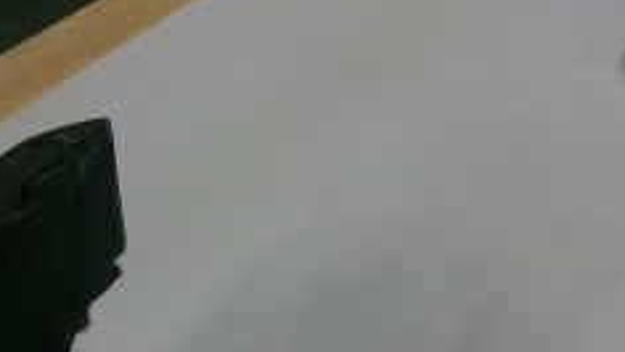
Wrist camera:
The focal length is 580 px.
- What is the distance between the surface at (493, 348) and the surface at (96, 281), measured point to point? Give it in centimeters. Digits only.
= 20.1
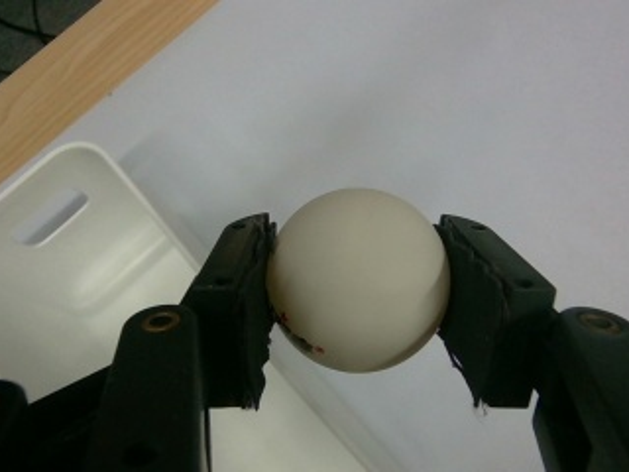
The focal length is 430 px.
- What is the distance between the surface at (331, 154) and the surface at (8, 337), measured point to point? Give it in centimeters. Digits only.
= 20.6
